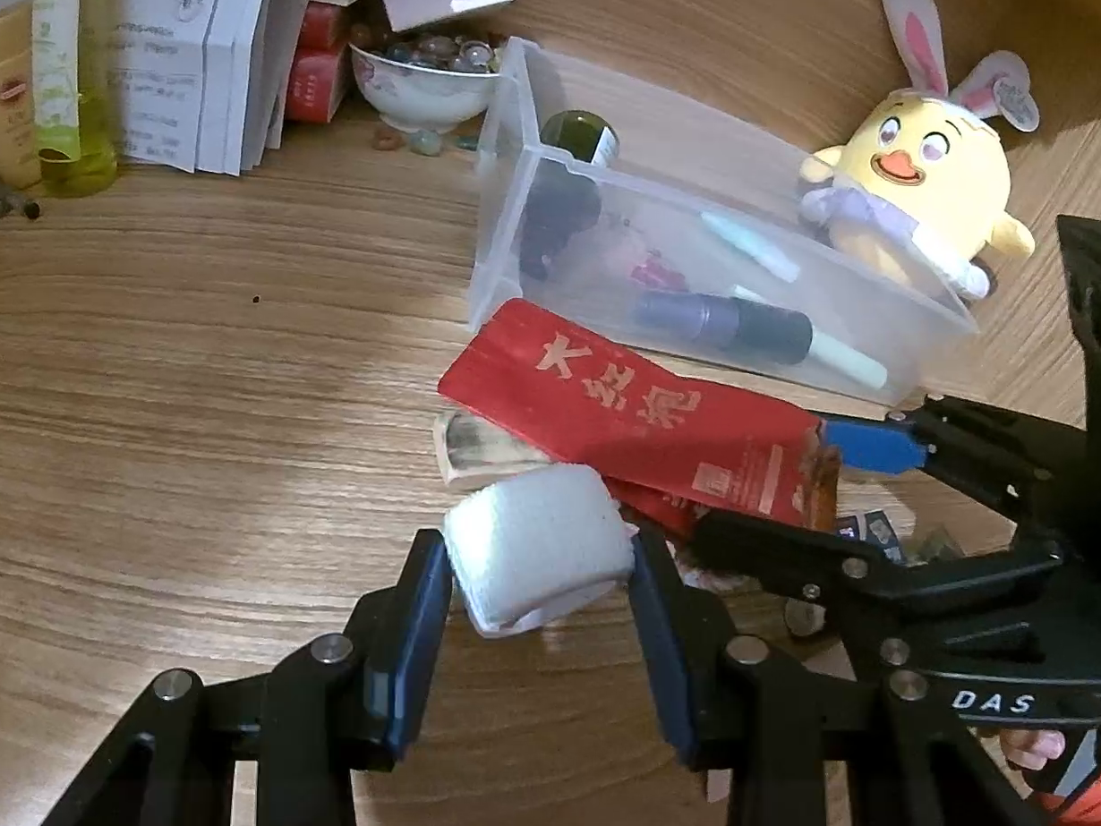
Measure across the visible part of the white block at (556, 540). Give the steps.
Actual size ≈ 3.5 cm
Opposite edges: (456, 578), (619, 517)
Size in the image = √((619 - 456)² + (578 - 517)²) = 174 px
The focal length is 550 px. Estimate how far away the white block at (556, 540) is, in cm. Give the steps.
Distance = focal length × actual size / size in the image = 550 × 3.5 / 174 = 11.1 cm
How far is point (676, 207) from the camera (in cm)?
17.1
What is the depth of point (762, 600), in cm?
16.7
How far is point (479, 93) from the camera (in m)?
0.276
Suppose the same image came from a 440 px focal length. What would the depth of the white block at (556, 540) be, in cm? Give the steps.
Distance = focal length × actual size / size in the image = 440 × 3.5 / 174 = 8.9 cm
